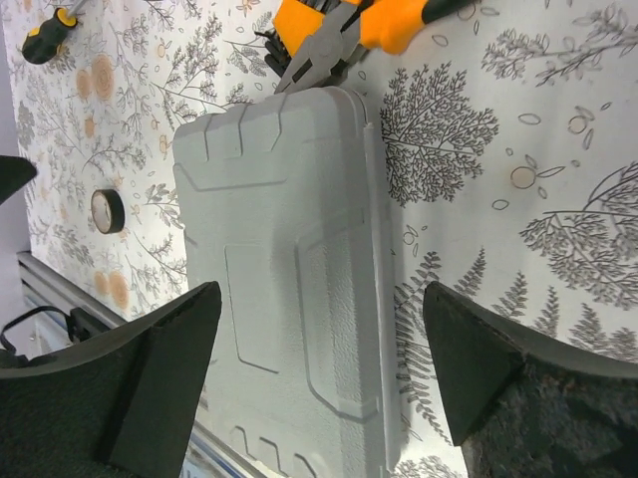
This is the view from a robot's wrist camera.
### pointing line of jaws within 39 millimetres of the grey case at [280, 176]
yes

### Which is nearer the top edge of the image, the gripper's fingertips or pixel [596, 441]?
the gripper's fingertips

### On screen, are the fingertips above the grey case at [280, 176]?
no

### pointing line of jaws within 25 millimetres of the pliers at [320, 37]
no

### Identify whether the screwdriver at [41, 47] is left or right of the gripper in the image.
left

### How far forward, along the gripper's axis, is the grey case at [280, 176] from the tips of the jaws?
49 millimetres

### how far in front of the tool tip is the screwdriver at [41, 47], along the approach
294 millimetres

